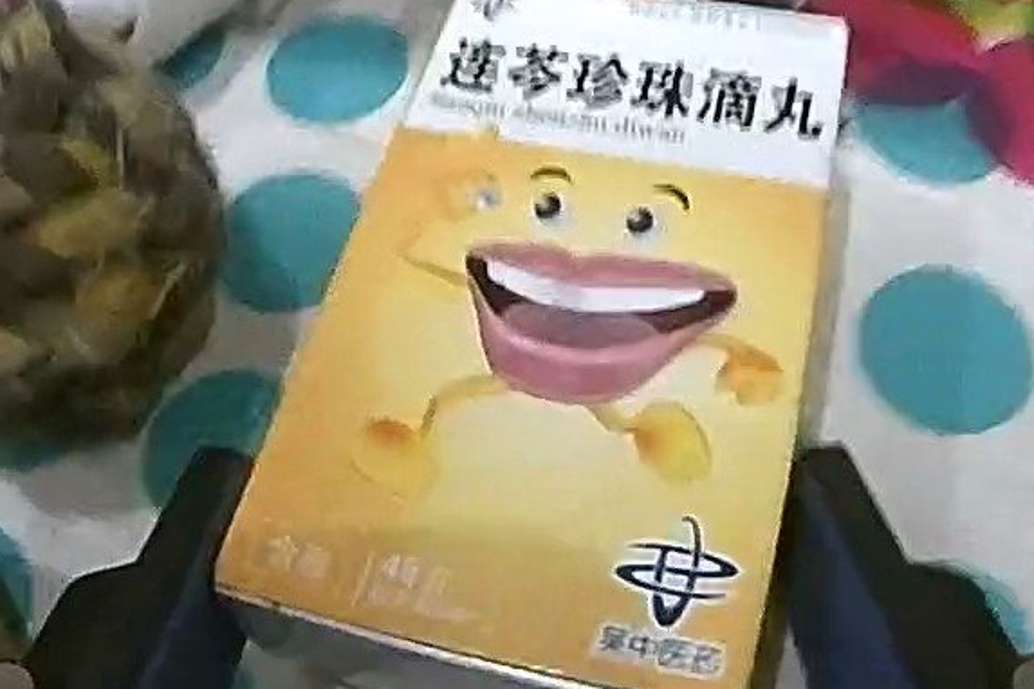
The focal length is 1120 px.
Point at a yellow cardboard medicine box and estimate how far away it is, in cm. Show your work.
Pixel: (560, 334)
Edge pixels: (318, 310), (799, 397)
Apparent size = √((799 − 318)² + (397 − 310)²) = 489 px
True size ≈ 4.9 cm
Depth = focal length × true size ÷ apparent size = 1120 × 4.9 ÷ 489 = 11.2 cm
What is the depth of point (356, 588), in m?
0.095
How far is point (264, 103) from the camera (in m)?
0.171
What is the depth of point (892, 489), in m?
0.125
